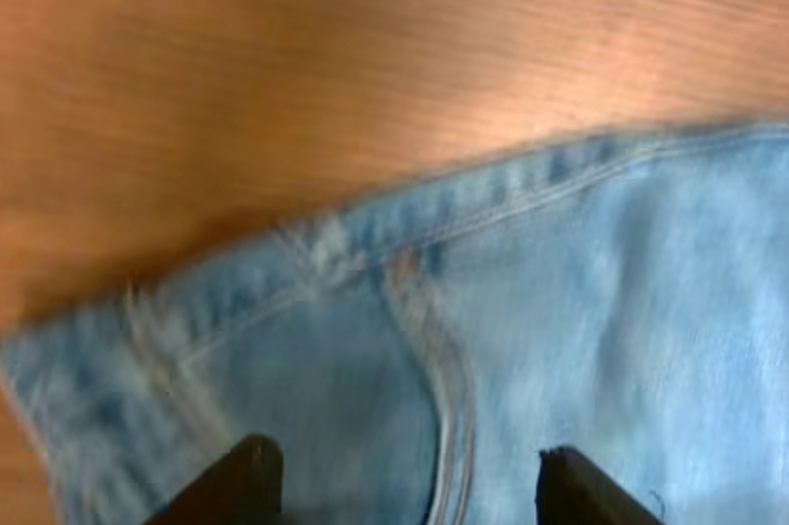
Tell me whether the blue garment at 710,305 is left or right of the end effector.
right

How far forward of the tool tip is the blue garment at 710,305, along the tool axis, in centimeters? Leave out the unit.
8.0

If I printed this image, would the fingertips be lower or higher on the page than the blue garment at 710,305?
lower

